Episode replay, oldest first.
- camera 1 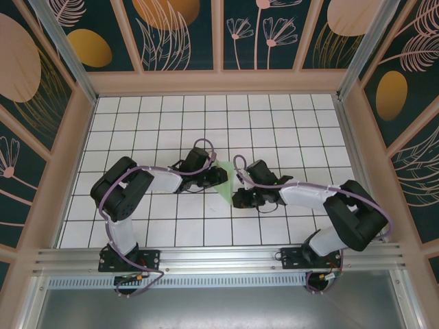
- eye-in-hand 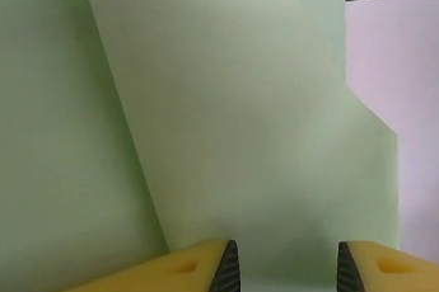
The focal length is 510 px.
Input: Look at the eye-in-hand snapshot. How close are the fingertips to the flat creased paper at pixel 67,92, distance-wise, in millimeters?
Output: 50 millimetres
